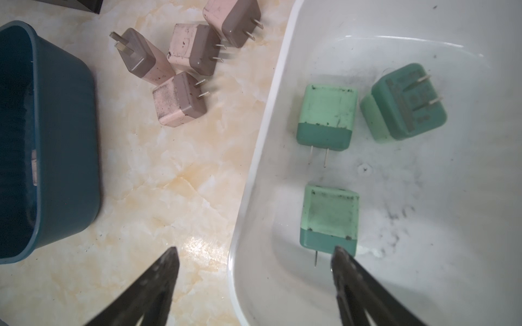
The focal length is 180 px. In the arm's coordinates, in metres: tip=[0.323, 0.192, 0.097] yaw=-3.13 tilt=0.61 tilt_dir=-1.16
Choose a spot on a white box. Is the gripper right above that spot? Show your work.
White box: pixel (282, 56)
Going straight down, the gripper lands at: (281, 224)
Offset right in the picture ≈ 0.011 m
Offset up in the picture ≈ 0.116 m
Picture right, in the arm's axes = (cos(yaw), sin(yaw)) = (cos(-3.13), sin(-3.13)) = (-1.000, -0.012)
Picture up, in the arm's axes = (-sin(yaw), cos(yaw)) = (0.012, -1.000)
Move = offset right × picture right + offset up × picture up = 0.011 × (-1.000, -0.012) + 0.116 × (0.012, -1.000) = (-0.010, -0.116) m
Target = tip + move = (0.323, 0.192) + (-0.010, -0.116) = (0.313, 0.076) m
Distance to move = √((-0.010)² + (-0.116)²) = 0.116 m
Lined up (within 0.02 m)? 0.116 ≥ 0.02, so no
